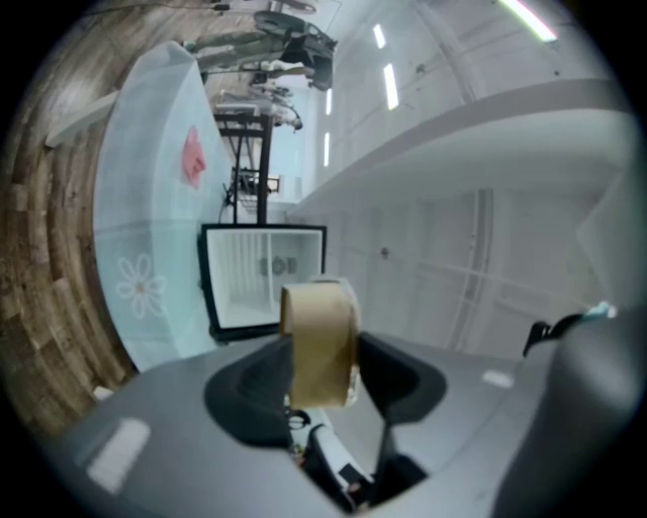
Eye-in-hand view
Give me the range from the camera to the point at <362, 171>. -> approx. 177.6cm
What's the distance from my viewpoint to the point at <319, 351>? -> approx. 10.1cm
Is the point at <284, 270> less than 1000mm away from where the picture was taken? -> yes
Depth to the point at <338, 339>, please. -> approx. 10.4cm
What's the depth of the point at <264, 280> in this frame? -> approx. 73.0cm
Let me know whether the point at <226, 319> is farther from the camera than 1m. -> no
